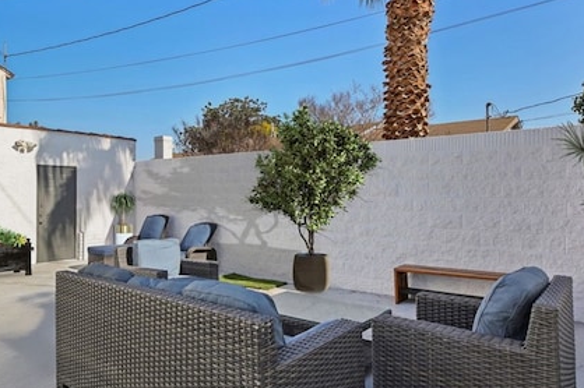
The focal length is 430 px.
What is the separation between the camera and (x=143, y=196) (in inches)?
379

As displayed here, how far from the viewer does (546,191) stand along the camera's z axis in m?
4.97

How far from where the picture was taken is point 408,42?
251 inches

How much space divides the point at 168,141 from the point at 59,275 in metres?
7.17

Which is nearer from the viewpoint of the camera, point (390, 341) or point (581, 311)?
point (390, 341)

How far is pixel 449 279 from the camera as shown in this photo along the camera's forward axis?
553 cm

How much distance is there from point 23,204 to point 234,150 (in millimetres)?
7473

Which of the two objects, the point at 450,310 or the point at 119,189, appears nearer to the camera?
the point at 450,310

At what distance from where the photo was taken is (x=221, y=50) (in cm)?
1404

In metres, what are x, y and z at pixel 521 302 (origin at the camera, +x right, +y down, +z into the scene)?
(1.15, 0.55, 2.26)

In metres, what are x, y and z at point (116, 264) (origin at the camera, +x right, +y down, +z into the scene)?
(-2.60, 1.04, 6.15)

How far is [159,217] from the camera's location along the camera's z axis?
8575 mm

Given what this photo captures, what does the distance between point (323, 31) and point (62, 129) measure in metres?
8.30

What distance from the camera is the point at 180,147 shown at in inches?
632

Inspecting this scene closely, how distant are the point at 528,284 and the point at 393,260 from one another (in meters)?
3.75

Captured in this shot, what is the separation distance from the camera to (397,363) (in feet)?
7.73

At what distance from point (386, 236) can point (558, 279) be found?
11.5 ft

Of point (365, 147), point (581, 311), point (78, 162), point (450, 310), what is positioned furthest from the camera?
point (78, 162)

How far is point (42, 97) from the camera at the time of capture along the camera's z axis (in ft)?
50.1

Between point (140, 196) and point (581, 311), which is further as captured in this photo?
point (140, 196)

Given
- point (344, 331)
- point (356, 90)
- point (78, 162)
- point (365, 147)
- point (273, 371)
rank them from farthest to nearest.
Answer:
point (356, 90)
point (78, 162)
point (365, 147)
point (344, 331)
point (273, 371)

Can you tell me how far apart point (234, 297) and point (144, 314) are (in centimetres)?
53

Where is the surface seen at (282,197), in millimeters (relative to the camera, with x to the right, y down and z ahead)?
(-136, 46, 5705)
